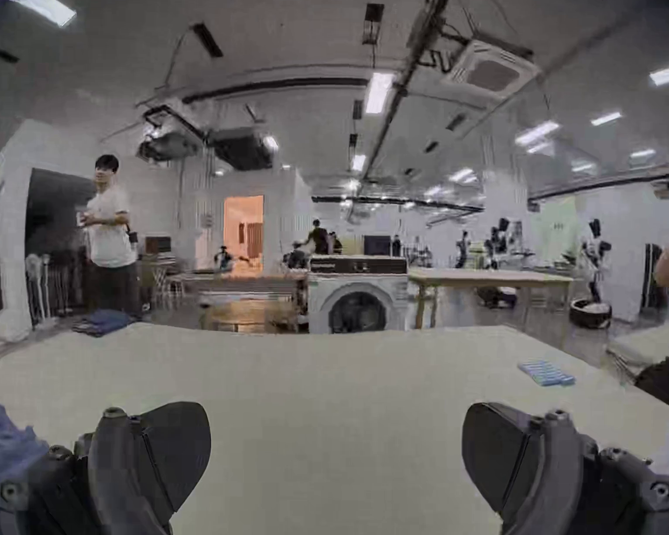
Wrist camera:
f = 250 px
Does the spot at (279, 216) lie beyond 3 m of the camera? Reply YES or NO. YES.
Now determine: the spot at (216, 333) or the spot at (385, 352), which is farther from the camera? The spot at (216, 333) is deeper.
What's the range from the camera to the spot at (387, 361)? 0.663 m, roughly.
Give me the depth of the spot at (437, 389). The spot at (437, 389) sits about 0.488 m away.
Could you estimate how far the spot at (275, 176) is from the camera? The camera is 6.118 m from the spot at (275, 176).
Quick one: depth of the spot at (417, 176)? Somewhere near 8.116 m.
